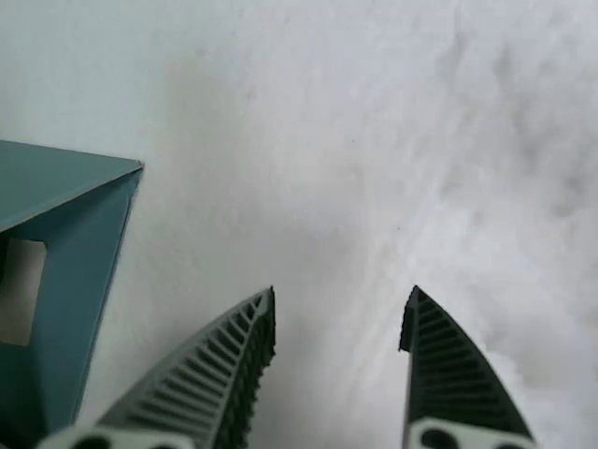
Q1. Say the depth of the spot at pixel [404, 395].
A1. ~144 mm.

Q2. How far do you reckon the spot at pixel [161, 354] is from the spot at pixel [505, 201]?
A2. ~136 mm.

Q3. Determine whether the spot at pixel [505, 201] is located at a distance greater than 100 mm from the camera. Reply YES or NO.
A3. YES.

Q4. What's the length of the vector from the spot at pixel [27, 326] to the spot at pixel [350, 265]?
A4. ~130 mm.

